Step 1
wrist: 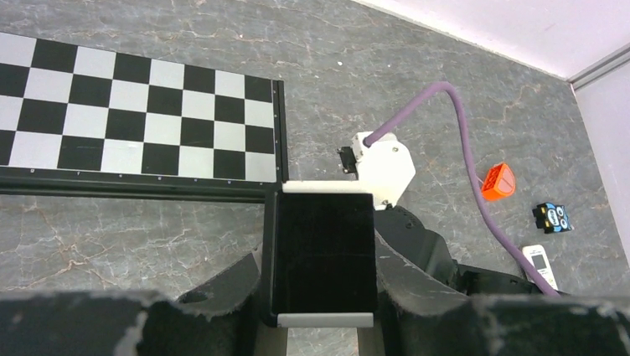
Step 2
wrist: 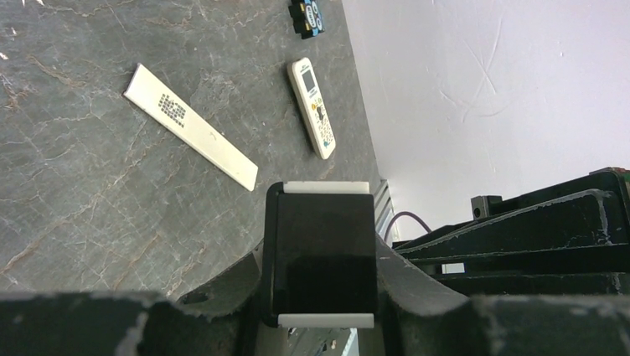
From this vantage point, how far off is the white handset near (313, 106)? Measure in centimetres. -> 46.9
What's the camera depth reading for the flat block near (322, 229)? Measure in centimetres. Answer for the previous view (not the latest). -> 7.8
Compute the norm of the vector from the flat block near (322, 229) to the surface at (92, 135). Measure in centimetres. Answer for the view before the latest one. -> 36.8
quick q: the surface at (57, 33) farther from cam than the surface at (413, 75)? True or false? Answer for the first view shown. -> False.
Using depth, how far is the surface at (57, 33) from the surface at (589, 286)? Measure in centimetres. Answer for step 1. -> 89.2
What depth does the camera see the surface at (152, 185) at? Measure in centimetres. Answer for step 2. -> 26.1
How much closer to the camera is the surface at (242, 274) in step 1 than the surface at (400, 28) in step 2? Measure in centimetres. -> 61.8
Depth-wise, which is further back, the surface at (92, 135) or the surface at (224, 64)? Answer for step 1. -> surface at (224, 64)
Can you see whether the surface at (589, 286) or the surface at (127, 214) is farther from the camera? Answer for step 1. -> surface at (589, 286)
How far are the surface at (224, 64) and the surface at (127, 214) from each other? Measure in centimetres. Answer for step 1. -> 23.5
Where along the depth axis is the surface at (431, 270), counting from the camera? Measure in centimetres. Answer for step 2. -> 17.7
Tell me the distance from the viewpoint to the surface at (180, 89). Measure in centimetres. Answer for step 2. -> 29.6
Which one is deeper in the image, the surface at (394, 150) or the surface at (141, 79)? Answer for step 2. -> surface at (394, 150)
